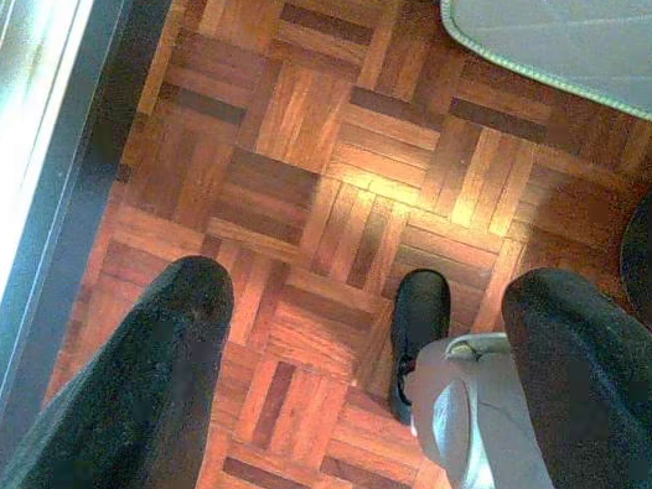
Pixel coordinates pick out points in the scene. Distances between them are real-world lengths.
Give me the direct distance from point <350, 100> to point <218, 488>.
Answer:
553mm.
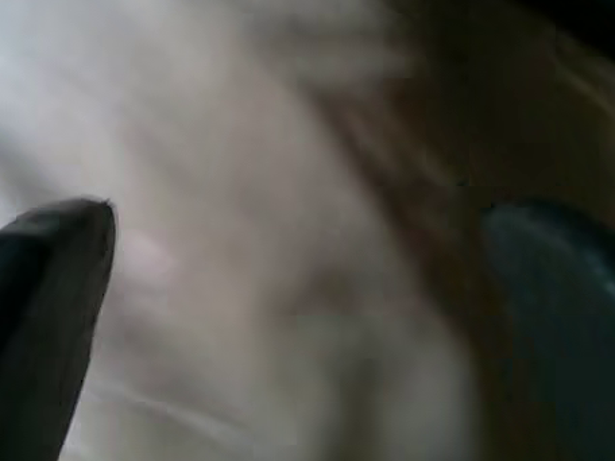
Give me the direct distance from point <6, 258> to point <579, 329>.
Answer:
75mm.
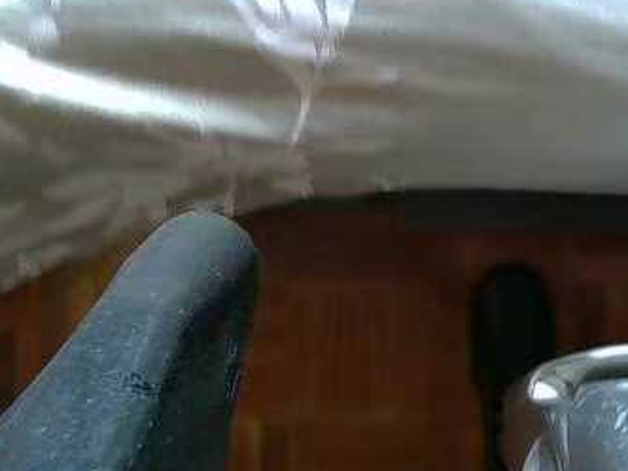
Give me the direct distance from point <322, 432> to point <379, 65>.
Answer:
537mm.
